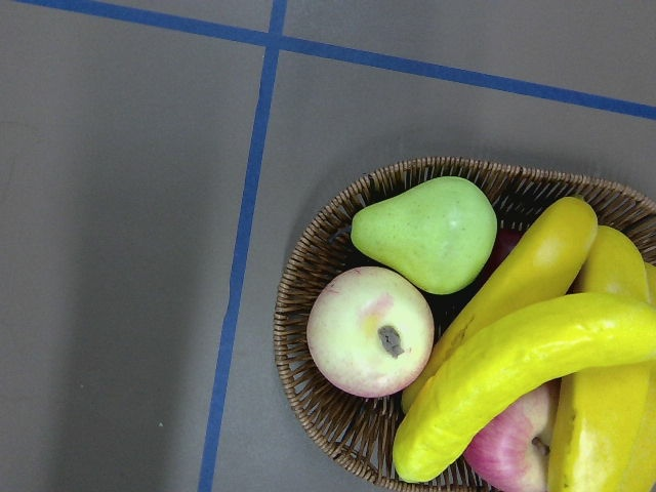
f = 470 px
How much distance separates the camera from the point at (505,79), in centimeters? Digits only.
35.8
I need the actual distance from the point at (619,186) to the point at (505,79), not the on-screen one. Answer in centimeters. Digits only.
11.3
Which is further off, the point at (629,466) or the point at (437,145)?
point at (437,145)
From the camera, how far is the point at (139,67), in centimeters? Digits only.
34.0
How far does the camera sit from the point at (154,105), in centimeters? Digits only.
34.2
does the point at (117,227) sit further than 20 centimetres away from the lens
Yes.
